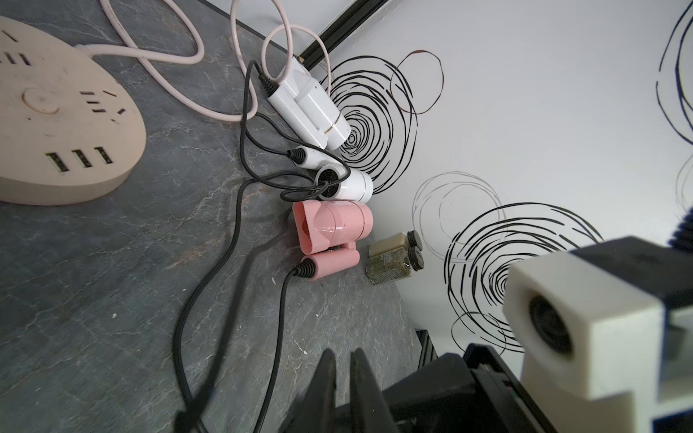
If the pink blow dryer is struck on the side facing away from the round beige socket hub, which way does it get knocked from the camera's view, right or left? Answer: Left.
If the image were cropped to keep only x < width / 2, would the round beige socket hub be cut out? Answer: No.
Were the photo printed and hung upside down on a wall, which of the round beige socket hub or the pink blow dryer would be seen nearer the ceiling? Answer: The pink blow dryer.
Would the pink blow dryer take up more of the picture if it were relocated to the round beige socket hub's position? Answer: Yes.
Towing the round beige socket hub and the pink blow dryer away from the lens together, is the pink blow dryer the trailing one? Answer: No.
